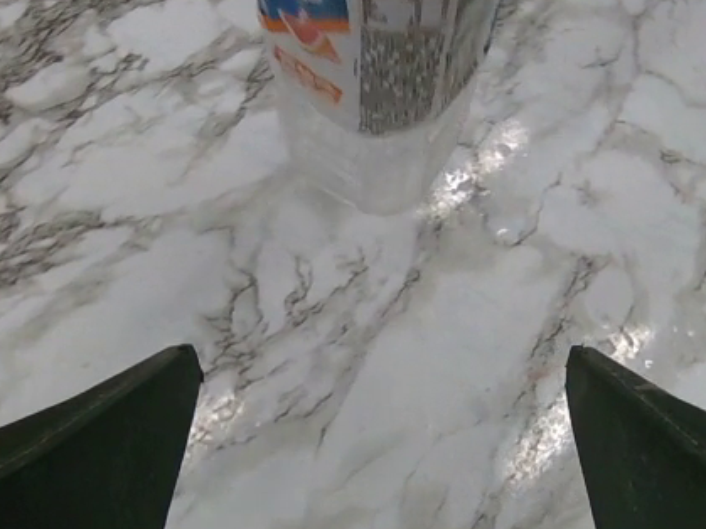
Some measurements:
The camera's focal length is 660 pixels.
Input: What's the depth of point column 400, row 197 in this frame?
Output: 0.282 m
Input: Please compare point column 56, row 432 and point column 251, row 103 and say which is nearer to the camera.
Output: Point column 56, row 432
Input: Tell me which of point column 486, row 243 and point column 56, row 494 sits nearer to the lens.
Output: Point column 56, row 494
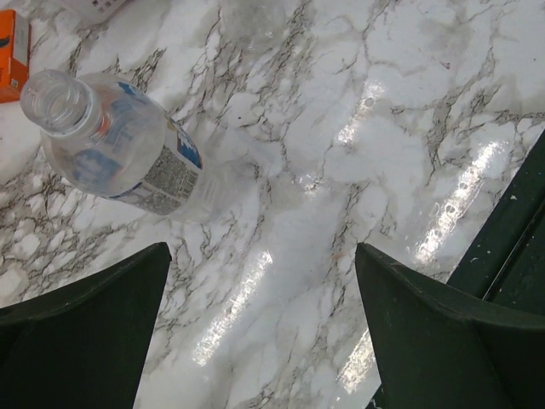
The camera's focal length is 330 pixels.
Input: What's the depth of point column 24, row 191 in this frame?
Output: 0.360 m
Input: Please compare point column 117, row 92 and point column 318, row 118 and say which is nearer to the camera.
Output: Point column 117, row 92
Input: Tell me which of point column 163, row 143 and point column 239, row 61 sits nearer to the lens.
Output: Point column 163, row 143
